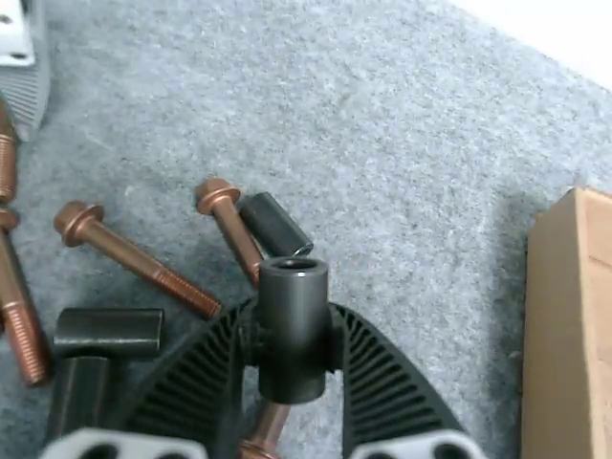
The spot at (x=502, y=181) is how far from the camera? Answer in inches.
about 10.5 in
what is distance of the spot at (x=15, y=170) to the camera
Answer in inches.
about 7.3 in
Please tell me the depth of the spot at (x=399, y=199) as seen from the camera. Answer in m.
about 0.235 m
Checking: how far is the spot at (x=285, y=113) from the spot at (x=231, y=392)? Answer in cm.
about 18.6 cm
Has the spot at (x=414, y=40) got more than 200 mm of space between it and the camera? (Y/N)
Y
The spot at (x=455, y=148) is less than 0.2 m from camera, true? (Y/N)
N
